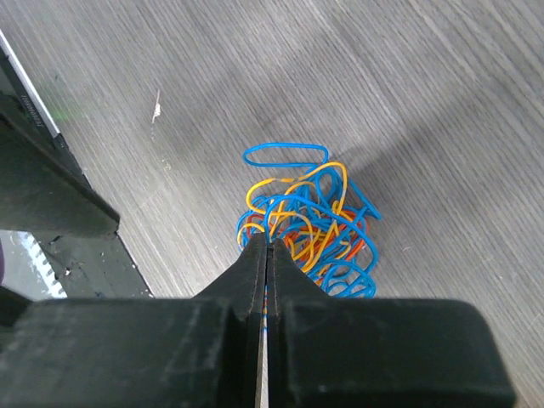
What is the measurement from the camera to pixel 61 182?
0.15 m

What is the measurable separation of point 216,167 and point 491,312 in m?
0.18

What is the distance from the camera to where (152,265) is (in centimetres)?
26.5

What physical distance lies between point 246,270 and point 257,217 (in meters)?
0.11

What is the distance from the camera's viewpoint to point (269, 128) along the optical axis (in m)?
0.20

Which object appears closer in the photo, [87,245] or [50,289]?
[87,245]

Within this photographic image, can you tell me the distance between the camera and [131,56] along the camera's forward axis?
23.4 centimetres

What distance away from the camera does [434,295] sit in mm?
177

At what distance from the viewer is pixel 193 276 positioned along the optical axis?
24.9 cm

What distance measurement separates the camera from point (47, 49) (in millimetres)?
270

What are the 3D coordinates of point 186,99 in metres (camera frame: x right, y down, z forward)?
(-0.058, -0.070, 0.221)

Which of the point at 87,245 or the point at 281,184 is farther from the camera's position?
the point at 87,245

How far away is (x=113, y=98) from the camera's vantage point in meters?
0.25

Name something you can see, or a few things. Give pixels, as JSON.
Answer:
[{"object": "cables", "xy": [308, 223]}]

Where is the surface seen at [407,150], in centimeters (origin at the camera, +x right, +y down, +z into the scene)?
(6.9, -2.7, 17.0)

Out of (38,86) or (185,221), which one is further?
(38,86)

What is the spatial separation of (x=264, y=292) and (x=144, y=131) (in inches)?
7.64
